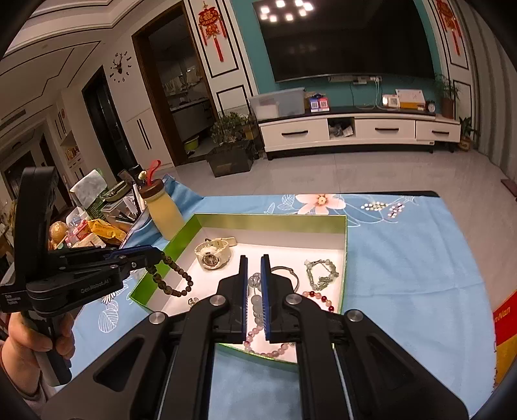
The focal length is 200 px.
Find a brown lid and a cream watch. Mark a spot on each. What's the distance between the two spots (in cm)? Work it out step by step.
Brown lid: pixel (148, 191), depth ≈ 38.3 cm
Cream watch: pixel (214, 253), depth ≈ 32.3 cm
Offset in the image plane ≈ 19.7 cm
Depth offset = 38.3 − 32.3 = 6.0 cm
Distance = √(offset in the image plane² + depth offset²) = √(19.7² + 6.0²) = 20.6 cm
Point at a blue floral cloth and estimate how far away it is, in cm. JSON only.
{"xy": [413, 276], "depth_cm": 21.3}
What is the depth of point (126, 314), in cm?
28.4
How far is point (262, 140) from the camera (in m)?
1.763
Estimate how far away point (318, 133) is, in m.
1.553
